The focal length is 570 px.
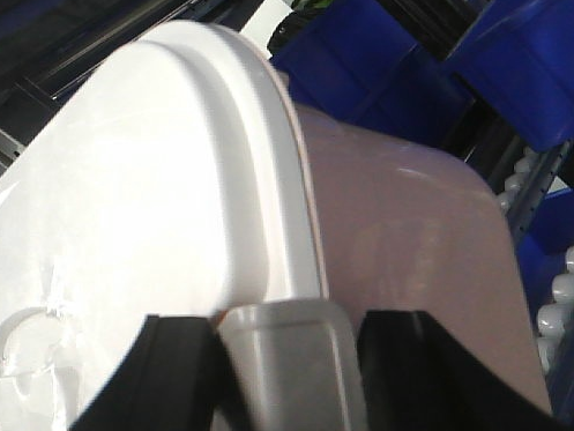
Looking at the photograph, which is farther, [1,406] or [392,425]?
[1,406]

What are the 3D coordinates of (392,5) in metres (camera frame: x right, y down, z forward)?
(0.144, -0.288, 0.783)

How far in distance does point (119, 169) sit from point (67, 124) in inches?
1.52

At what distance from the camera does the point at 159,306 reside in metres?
0.131

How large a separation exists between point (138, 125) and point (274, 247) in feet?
0.175

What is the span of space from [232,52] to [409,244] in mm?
76

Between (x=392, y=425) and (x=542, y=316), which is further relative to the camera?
(x=542, y=316)

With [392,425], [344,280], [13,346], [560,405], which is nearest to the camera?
[392,425]

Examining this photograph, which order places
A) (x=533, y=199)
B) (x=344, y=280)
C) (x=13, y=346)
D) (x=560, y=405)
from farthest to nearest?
(x=533, y=199), (x=560, y=405), (x=13, y=346), (x=344, y=280)

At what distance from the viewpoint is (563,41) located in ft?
2.078

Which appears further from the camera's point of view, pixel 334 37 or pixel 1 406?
pixel 334 37

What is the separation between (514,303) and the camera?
0.210m

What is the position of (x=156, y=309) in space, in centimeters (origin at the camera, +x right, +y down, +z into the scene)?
(-3.0, 2.2, 13.3)

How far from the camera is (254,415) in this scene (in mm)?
99

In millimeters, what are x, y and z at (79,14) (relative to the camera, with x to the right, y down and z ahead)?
(-212, -205, 580)

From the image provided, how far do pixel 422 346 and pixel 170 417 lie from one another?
44 millimetres

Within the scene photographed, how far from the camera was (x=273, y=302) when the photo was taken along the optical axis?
4.23 inches

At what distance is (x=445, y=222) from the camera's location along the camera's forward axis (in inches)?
7.40

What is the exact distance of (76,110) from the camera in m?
0.173

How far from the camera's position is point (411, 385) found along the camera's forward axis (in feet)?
0.292

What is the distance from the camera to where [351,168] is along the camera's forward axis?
0.161 meters

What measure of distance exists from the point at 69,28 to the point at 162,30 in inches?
18.74

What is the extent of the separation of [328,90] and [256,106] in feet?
2.536
